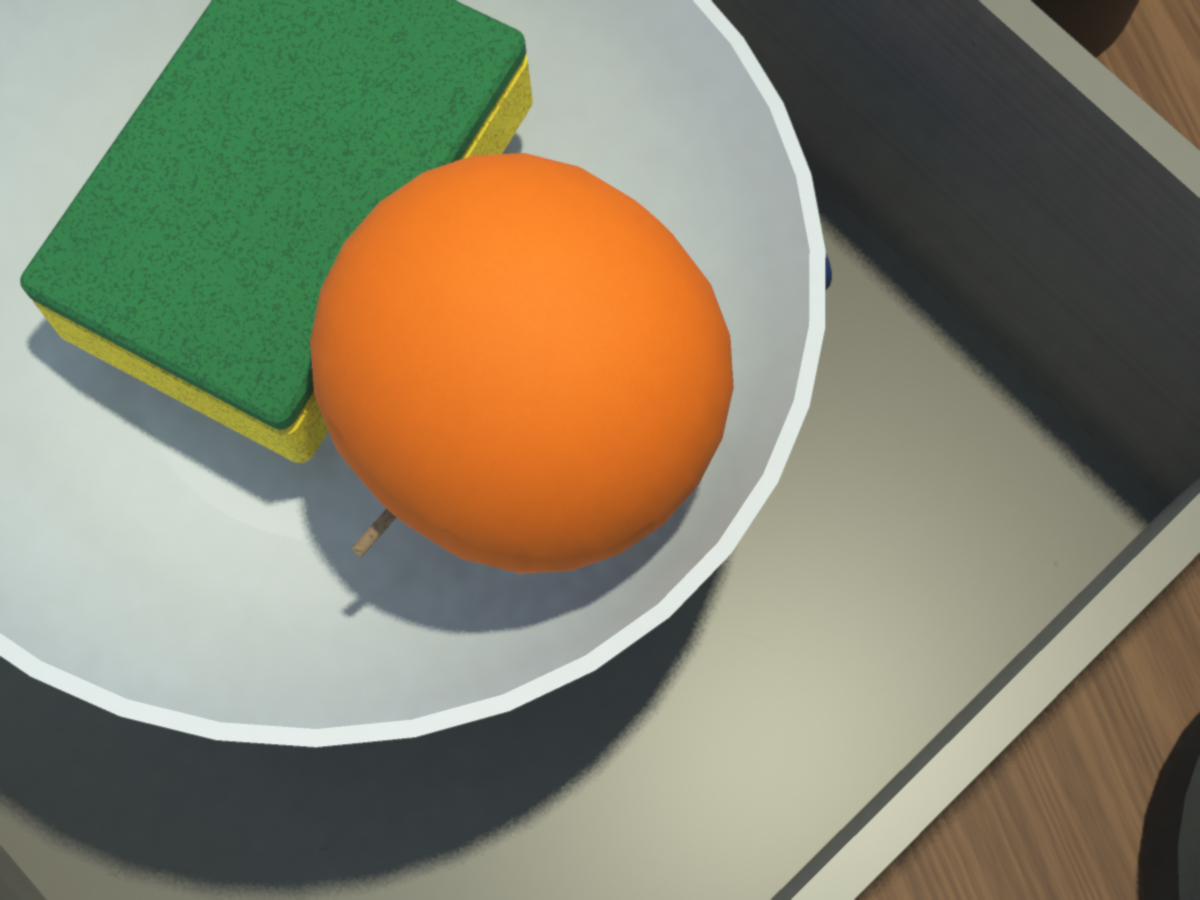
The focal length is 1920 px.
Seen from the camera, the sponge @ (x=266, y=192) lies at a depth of 36.4 centimeters.
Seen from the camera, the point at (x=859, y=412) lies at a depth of 45.5 centimeters.
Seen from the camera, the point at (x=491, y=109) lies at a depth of 37.3 centimeters.
